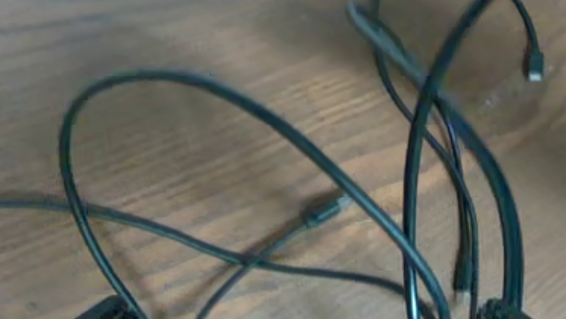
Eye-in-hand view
Q1. As seen in the photo, which lies farther from the camera: point x=269, y=76 or point x=138, y=293?
A1. point x=269, y=76

Q2. How far back from the lens is point x=308, y=26, in inches? Leave out the unit.
A2. 14.0

Q3. Looking at this photo, what's the depth of point x=105, y=101, in inches? Leave out the unit.
A3. 12.0

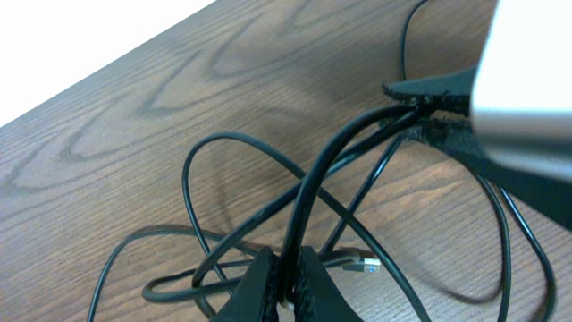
Q4. How far back from the lens is point x=247, y=103, in inches? Leave out the unit.
A4. 12.5

Q5. Looking at this photo, what's the depth of point x=285, y=112, in inches? Leave out the unit.
A5. 12.0

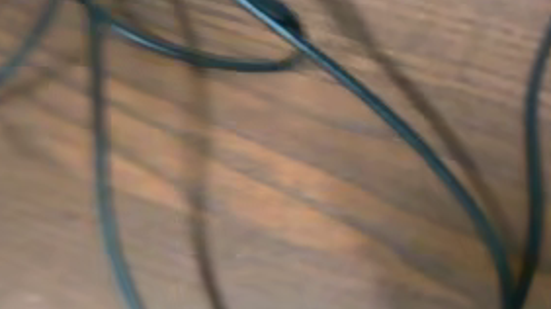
Q6. How far back from the lens is point x=339, y=253, in inches? Leave out the unit.
A6. 9.2

Q7. Looking at this photo, what's the depth of point x=364, y=210, in inches? Leave out the unit.
A7. 9.4

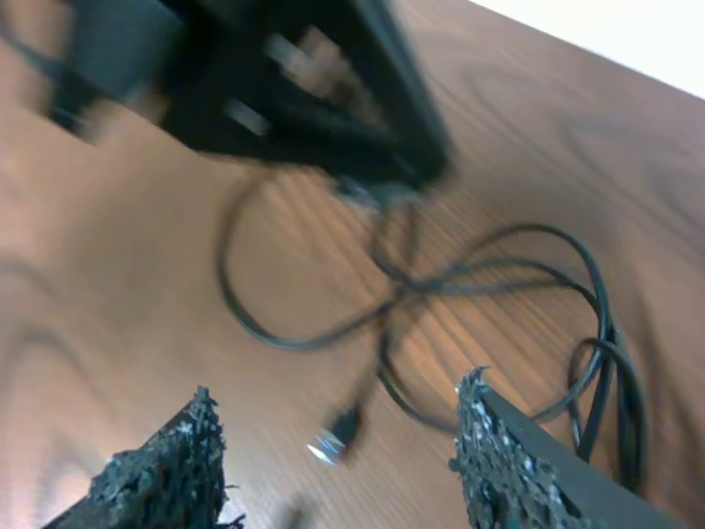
Q8. How far back from the lens is point x=560, y=504, in inches? Leave out the unit.
A8. 2.4

Q9. Looking at this photo, what's the depth of point x=301, y=46, in inches? Leave out the unit.
A9. 4.6

